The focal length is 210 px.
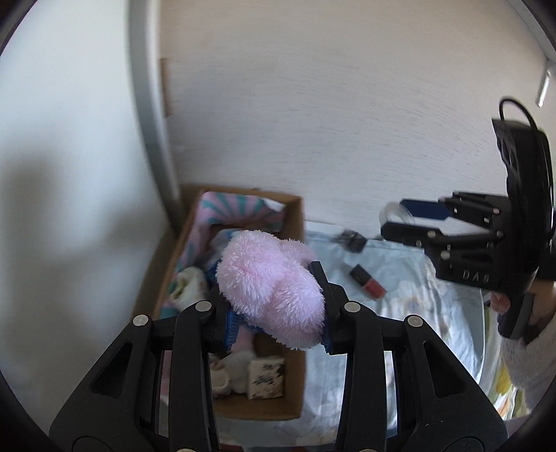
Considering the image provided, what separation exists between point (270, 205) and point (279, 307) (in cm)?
30.1

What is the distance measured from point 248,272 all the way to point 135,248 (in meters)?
0.21

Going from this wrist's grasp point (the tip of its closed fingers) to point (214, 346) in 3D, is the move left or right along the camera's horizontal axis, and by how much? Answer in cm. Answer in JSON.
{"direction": "left", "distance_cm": 2.2}

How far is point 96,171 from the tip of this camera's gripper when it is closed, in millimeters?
186

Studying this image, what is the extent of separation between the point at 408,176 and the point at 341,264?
21.6cm

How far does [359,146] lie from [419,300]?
0.34 m

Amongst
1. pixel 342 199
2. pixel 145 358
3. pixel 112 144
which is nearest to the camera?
pixel 145 358

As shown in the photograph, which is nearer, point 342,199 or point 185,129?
point 185,129

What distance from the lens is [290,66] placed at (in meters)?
0.21

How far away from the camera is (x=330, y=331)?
0.232 feet

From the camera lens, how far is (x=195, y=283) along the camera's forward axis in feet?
0.85

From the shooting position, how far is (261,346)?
28.0cm

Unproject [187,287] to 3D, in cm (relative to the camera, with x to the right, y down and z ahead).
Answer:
(-11.5, 8.5, 25.2)

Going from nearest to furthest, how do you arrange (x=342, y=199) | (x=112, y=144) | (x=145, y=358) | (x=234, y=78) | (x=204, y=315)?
(x=145, y=358) < (x=204, y=315) < (x=112, y=144) < (x=234, y=78) < (x=342, y=199)

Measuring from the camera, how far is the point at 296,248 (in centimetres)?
11.6

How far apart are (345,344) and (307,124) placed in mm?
282

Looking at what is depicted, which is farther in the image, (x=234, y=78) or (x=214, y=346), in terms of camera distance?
(x=234, y=78)

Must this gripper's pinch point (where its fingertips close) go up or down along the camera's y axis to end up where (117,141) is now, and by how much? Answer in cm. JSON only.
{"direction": "up", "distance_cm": 11.7}

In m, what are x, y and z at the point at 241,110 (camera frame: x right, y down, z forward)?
(-0.047, -0.149, 0.259)

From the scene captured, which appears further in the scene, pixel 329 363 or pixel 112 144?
pixel 329 363

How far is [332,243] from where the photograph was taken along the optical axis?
433mm

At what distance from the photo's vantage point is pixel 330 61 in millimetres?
208

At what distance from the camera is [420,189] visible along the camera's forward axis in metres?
0.36

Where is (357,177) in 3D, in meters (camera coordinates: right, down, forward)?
(0.141, -0.077, 0.350)

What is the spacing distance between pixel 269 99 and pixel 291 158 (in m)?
0.10

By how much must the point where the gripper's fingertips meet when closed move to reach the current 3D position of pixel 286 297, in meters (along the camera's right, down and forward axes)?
(0.004, -0.004, -0.047)

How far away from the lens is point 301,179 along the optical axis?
35.7 cm
